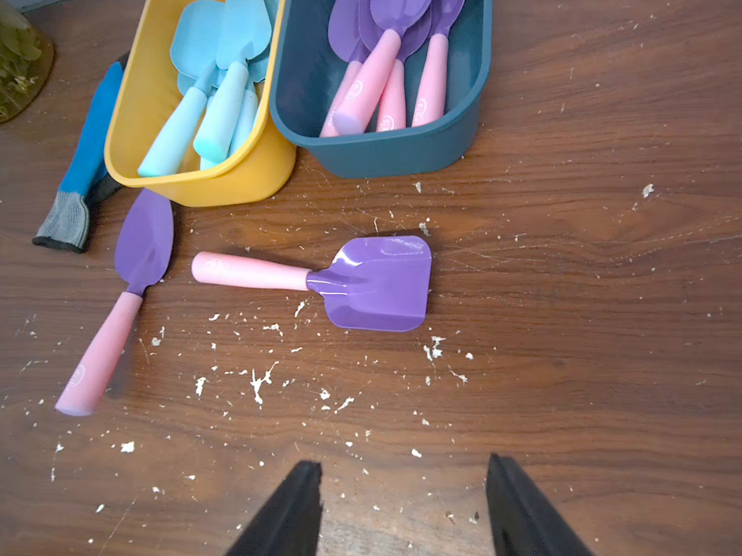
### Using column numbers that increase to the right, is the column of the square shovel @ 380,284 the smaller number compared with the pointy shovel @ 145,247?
no

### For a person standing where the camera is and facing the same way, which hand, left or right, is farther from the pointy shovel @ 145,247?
right

